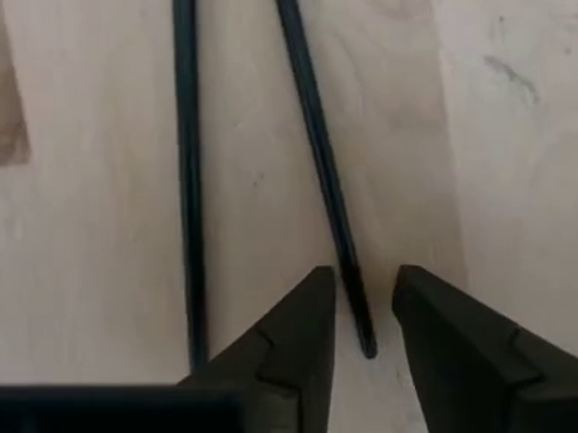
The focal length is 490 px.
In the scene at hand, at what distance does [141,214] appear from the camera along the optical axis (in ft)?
0.334

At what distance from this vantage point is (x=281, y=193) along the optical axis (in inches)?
3.93

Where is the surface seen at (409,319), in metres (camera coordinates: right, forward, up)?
(0.023, 0.093, -0.020)

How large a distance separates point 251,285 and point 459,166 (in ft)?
0.159

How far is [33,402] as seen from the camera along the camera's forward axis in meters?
0.037

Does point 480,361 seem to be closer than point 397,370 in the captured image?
Yes

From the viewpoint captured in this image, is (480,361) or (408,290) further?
(408,290)

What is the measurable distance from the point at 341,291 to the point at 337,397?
24 mm

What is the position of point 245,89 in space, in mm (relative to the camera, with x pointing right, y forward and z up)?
(-8, 95, 24)

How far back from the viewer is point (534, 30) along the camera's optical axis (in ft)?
0.286

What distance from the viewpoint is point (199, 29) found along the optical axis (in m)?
0.093

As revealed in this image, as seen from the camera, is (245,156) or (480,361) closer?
(480,361)

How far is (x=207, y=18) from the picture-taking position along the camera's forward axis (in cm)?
9.3

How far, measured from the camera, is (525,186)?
92 millimetres

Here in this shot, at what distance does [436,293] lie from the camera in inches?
3.39

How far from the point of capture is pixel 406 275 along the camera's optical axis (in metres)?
0.096

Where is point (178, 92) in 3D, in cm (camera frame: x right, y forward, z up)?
(-2.1, 9.5, 2.4)

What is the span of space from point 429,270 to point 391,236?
10 mm

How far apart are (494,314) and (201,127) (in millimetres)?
63

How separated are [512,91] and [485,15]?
0.049ft
